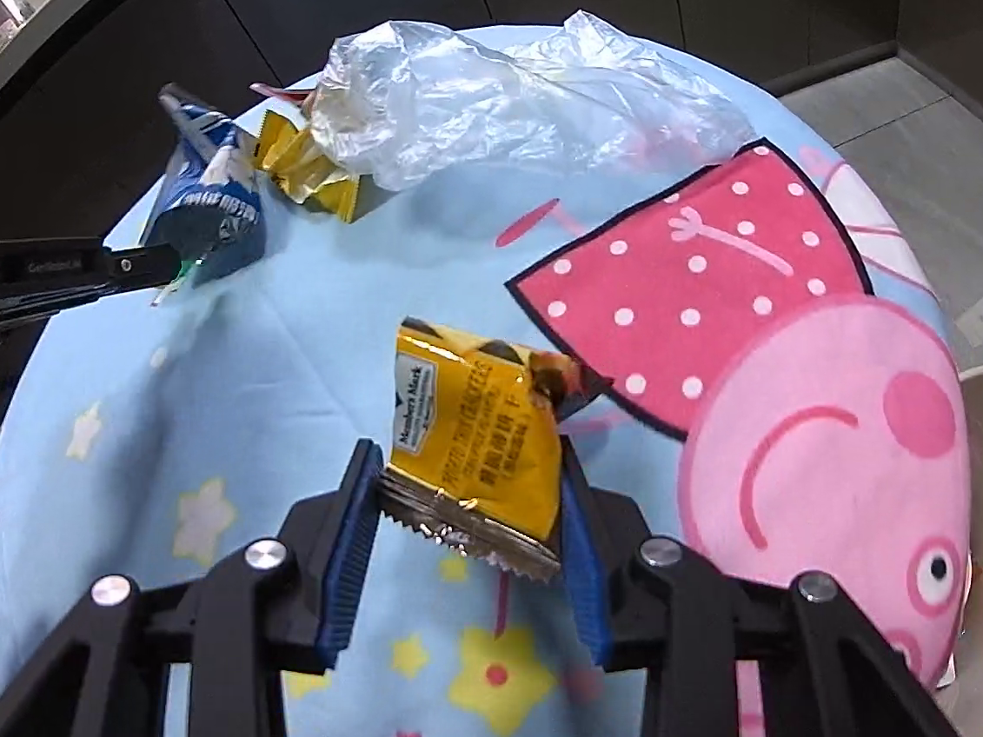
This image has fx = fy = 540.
Is the width of the yellow snack packet seen at (471, 474) above 8 cm?
1) Yes 2) No
2) No
Give the depth of the yellow snack packet seen at (471, 474) relative to the camera.
1) 10.7 cm 2) 7.4 cm
1) 10.7 cm
